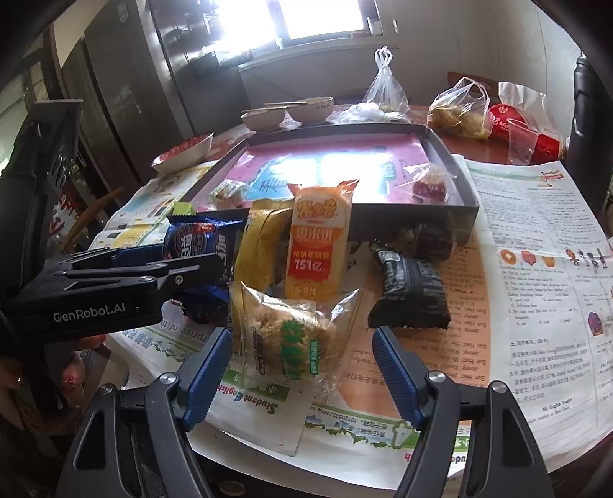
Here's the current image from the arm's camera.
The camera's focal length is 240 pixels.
**Question:** Find the depth of the surface at 387,123. Give it in inches. Leave out the unit.
**Answer:** 11.5

**Question:** Find the depth of the surface at 226,242. Give it in inches. Leave out the unit.
**Answer:** 6.2

**Question:** Find the depth of the surface at 320,215. Give it in inches. Leave out the unit.
**Answer:** 5.7

**Question:** Find the depth of the surface at 257,416. Give it in inches. Leave out the unit.
**Answer:** 4.6

